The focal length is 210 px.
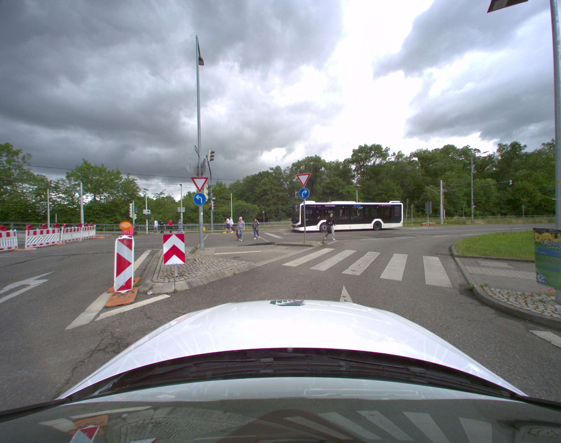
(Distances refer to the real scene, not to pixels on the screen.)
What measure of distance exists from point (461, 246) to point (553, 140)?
717 cm

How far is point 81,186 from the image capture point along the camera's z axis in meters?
29.7

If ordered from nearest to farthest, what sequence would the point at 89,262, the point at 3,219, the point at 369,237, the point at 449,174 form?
the point at 89,262
the point at 369,237
the point at 3,219
the point at 449,174

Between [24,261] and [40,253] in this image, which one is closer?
[24,261]

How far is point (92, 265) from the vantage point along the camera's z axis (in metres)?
7.25

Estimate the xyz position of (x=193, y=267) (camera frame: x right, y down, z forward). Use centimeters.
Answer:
(-256, 131, 589)

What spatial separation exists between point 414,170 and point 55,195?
75.5 m

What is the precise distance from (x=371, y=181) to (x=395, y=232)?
54251 mm

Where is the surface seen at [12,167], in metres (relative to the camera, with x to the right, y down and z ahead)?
(-39.17, -7.50, 30.25)

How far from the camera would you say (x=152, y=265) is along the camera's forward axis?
6377 mm

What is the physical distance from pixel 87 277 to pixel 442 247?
13.7 meters

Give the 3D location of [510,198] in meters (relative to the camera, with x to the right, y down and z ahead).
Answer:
(60.21, -5.60, 55.97)

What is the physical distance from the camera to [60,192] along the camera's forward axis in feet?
98.1

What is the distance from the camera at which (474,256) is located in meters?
7.40

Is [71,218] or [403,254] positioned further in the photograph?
[71,218]

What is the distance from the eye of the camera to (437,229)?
852 inches

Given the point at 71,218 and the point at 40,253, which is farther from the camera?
the point at 71,218

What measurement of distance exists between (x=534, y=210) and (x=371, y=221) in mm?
67210

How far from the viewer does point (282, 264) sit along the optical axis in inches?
276

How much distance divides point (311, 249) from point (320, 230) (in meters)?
10.6

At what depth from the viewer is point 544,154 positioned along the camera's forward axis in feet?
202

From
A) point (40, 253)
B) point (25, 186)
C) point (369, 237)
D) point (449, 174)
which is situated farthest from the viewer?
point (449, 174)

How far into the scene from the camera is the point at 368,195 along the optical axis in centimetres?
6782
